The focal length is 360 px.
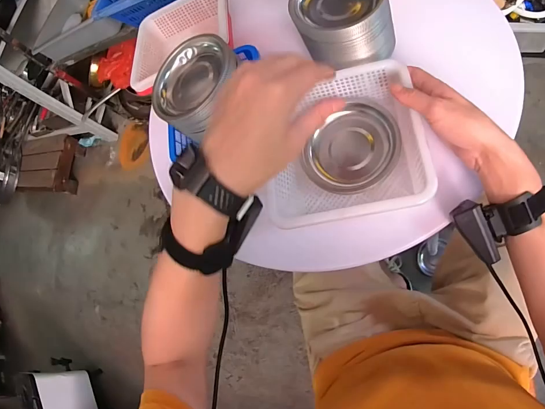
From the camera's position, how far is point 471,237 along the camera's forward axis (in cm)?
31.1

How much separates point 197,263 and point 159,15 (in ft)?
1.587

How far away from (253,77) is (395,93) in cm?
16.3

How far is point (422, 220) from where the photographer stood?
366 millimetres

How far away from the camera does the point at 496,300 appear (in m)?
0.429

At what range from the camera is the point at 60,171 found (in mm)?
1624

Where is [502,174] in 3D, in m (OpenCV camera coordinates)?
(0.214, -0.025, 0.282)

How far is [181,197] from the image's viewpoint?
27.2 cm

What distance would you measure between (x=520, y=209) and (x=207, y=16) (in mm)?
568

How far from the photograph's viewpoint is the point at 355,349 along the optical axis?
0.507 m

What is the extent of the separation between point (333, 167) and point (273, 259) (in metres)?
0.138

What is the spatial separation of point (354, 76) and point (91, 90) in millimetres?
1654

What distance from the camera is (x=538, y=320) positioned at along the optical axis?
0.276 metres

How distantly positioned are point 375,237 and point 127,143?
1457 mm

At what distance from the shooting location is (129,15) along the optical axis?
85.3 cm

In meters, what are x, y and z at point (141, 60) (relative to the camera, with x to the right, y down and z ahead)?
(-0.227, -0.227, 0.527)

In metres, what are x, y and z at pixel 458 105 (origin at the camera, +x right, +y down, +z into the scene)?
(0.174, -0.092, 0.291)

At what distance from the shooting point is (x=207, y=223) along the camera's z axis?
27.6 centimetres
